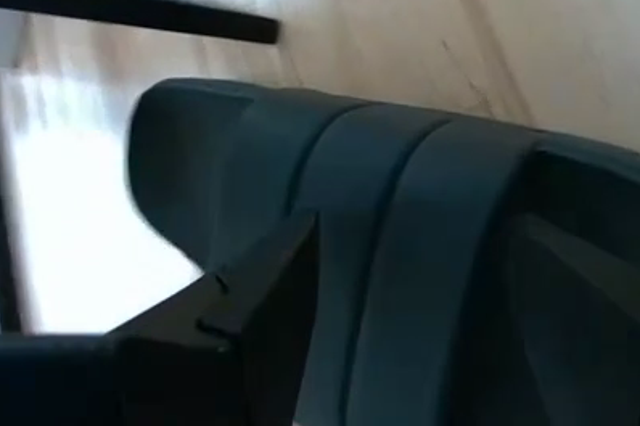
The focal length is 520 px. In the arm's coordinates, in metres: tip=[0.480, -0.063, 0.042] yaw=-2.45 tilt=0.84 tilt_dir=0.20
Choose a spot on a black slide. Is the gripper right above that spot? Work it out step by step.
Black slide: at (414, 177)
Going straight down, the gripper lands at: (432, 233)
Gap right in the picture ~ -0.006 m
Gap up in the picture ~ 0.012 m
Picture right, in the arm's axes = (cos(yaw), sin(yaw)) = (cos(-2.45), sin(-2.45)) = (-0.770, -0.638)
Picture up, in the arm's axes = (-sin(yaw), cos(yaw)) = (0.638, -0.770)
Move = gap right * picture right + gap up * picture up = -0.006 * (-0.770, -0.638) + 0.012 * (0.638, -0.770) = (0.012, -0.005) m
Goal = tip + move = (0.480, -0.063) + (0.012, -0.005) = (0.492, -0.068) m
Length of the move = sqrt(0.012**2 + (-0.005)**2) = 0.013 m
Lined up (within 0.02 m)? 0.013 < 0.02, so yes
